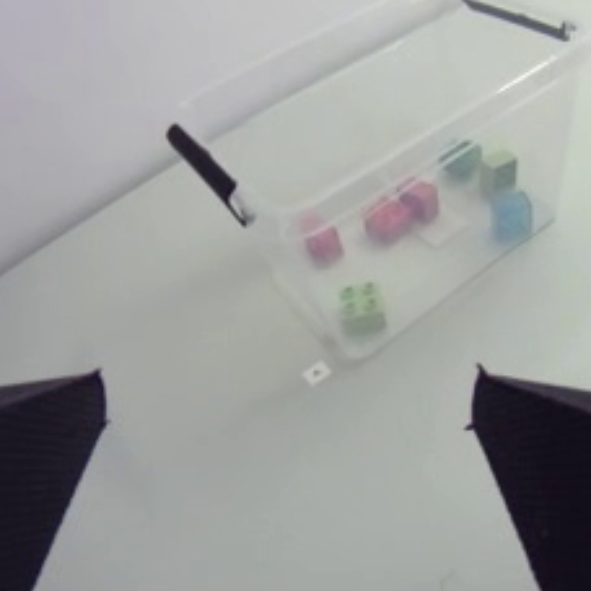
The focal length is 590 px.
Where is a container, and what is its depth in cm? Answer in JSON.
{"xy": [382, 164], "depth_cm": 30.9}
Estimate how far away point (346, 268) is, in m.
0.361
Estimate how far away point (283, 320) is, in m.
0.489
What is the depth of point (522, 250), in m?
0.467
